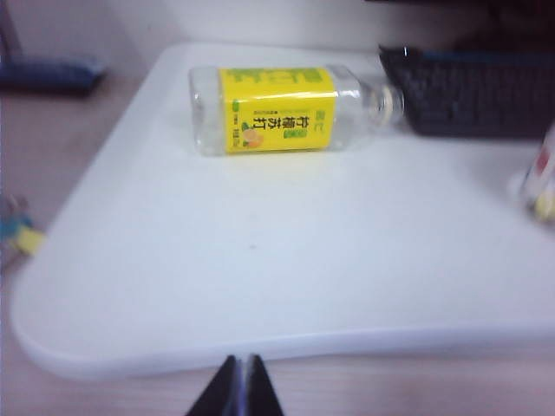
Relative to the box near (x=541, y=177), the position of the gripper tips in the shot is lower.
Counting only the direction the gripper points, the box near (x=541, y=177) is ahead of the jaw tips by 19.2 centimetres.
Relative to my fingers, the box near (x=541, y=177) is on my right.
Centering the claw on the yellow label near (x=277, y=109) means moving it 0.2 centimetres right and 0.2 centimetres up.
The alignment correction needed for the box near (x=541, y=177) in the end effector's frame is 18.8 centimetres right and 3.6 centimetres down.
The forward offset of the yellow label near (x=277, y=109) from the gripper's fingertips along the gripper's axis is 22.8 centimetres.
